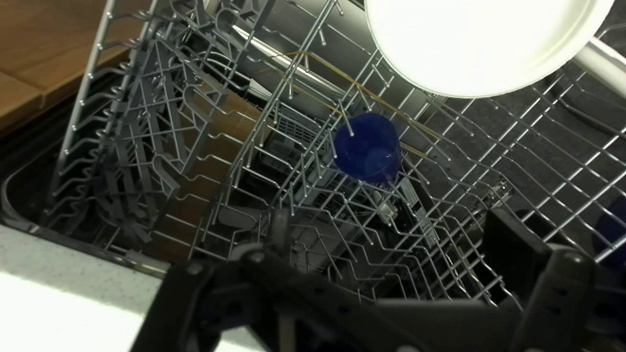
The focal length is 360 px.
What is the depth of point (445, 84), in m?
0.328
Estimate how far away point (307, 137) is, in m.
0.487
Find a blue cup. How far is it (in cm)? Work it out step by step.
Location: (367, 147)
Edges: (362, 113), (370, 183)
Size in the image = sqrt((370 - 362)**2 + (183 - 113)**2) = 70 px
Actual size ~ 8.1 cm
Distance = focal length * actual size / size in the image = 360 * 8.1 / 70 = 41.7 cm
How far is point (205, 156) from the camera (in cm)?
48.3
